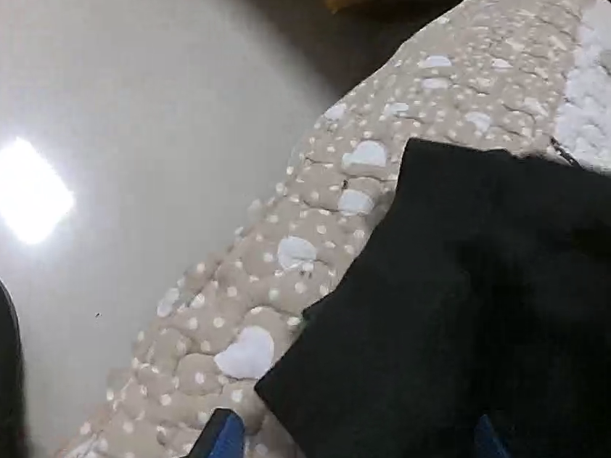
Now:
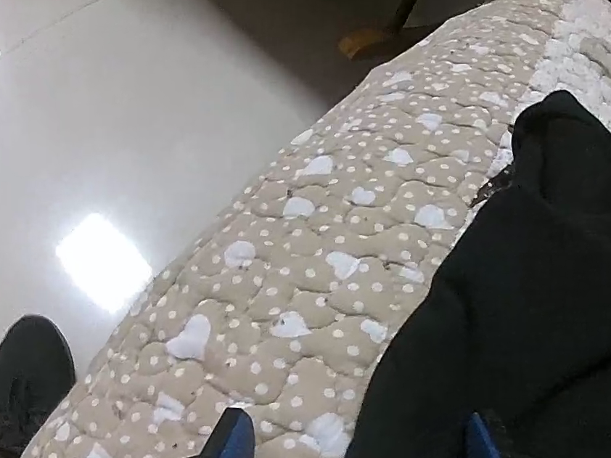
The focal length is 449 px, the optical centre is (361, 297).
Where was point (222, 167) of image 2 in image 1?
[187, 112]
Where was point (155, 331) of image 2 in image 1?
[197, 341]
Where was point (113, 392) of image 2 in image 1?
[149, 416]
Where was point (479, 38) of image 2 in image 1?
[512, 32]
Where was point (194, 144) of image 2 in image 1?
[159, 84]
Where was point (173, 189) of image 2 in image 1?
[133, 132]
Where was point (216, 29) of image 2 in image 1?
out of view
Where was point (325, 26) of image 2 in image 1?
out of view
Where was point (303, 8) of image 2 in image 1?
out of view
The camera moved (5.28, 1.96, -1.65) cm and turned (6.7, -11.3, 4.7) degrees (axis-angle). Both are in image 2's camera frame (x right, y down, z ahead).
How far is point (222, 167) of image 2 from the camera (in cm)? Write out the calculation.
In image 1: (187, 112)
Lens distortion: too large to triangulate
Depth ≈ 51.1 cm
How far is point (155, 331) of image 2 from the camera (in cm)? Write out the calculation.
In image 1: (197, 341)
Lens distortion: too large to triangulate
Depth ≈ 15.1 cm
